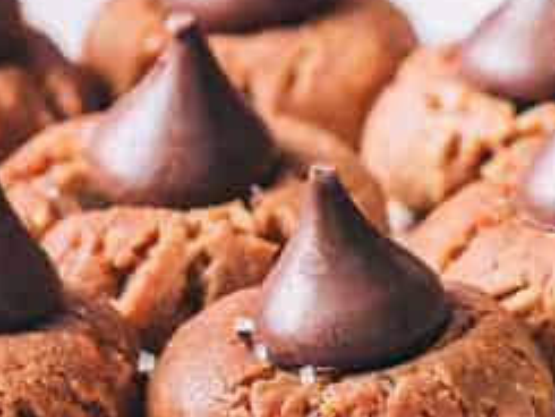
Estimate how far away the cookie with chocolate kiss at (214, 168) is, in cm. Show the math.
Edge pixels: (69, 294), (290, 121)
Real span ≈ 3.3 cm
Span in pixels = √((290 - 69)² + (294 - 121)²) = 281 px
Focal length ≈ 5390 px
Distance = focal length · real span / span in pixels = 5390 · 3.3 / 281 = 63.3 cm
